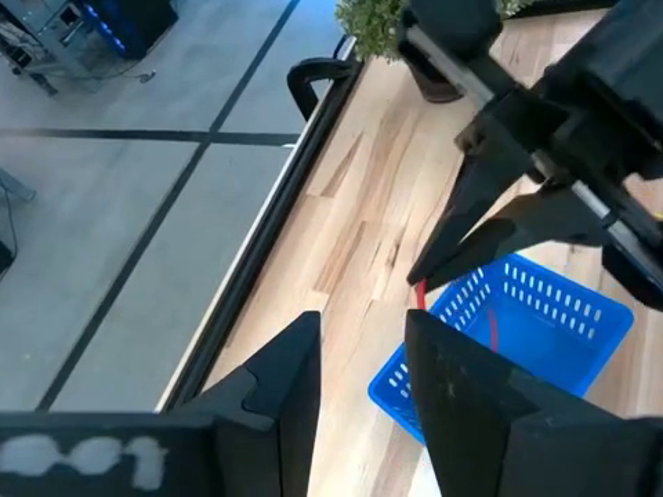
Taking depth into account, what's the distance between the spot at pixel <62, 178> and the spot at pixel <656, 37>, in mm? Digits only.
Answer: 3002
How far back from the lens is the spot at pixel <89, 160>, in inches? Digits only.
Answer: 101.5
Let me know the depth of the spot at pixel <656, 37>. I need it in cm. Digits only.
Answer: 12.8
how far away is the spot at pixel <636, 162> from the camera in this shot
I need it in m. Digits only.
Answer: 0.170
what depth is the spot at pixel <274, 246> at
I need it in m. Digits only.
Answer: 0.518
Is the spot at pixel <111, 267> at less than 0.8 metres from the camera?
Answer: no
